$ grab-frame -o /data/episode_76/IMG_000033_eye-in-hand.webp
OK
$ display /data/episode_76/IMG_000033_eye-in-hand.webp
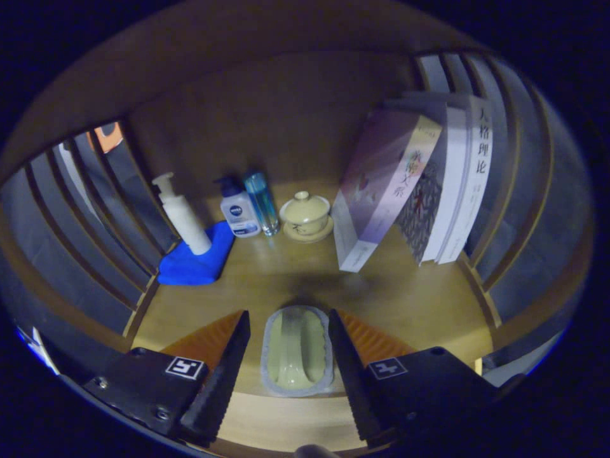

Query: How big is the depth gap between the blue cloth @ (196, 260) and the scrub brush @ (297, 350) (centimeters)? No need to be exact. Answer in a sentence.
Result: Taking the scrub brush @ (297, 350) as the reference, the blue cloth @ (196, 260) is farther away by 18 centimetres.
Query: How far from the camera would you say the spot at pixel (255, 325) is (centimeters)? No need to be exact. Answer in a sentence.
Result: The distance from the camera to the spot at pixel (255, 325) is 22 centimetres.
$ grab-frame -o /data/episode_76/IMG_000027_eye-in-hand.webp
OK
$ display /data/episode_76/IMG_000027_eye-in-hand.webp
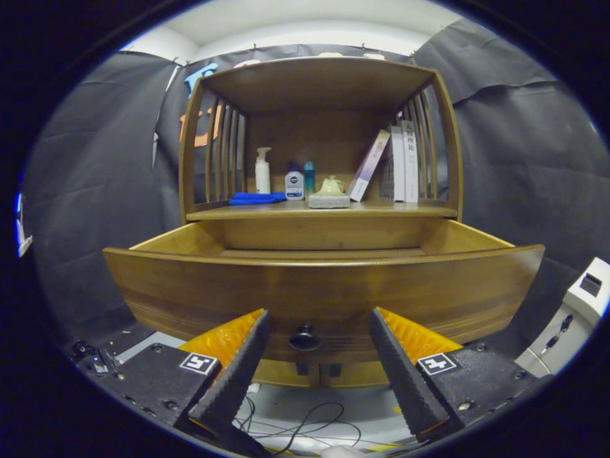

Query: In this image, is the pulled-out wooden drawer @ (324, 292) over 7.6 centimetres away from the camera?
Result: yep
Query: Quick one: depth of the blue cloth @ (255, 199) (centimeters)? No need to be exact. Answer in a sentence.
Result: The estimated depth of the blue cloth @ (255, 199) from the camera is 55 centimetres.
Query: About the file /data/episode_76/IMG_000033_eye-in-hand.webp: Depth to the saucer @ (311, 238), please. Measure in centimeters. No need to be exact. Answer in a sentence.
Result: Seen from the camera, the saucer @ (311, 238) lies at a depth of 33 centimetres.
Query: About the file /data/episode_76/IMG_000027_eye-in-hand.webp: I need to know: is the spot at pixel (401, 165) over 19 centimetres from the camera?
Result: yep
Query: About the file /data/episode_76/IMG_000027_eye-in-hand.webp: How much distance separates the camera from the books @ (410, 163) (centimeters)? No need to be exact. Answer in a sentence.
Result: From the lens, the books @ (410, 163) is about 47 centimetres away.
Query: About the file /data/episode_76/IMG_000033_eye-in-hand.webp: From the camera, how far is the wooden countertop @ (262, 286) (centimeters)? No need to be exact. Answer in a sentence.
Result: From the lens, the wooden countertop @ (262, 286) is about 28 centimetres away.
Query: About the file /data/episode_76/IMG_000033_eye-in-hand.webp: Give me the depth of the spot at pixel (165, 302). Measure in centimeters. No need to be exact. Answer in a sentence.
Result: In camera coordinates, the spot at pixel (165, 302) has a depth of 26 centimetres.
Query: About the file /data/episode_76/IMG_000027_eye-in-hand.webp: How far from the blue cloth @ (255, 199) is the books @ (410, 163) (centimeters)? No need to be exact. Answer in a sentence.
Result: The Euclidean distance from the books @ (410, 163) to the blue cloth @ (255, 199) measures 43 centimetres.
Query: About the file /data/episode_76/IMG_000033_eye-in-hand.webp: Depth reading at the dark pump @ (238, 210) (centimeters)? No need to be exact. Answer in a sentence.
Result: Looking through the camera, the dark pump @ (238, 210) is about 34 centimetres away.
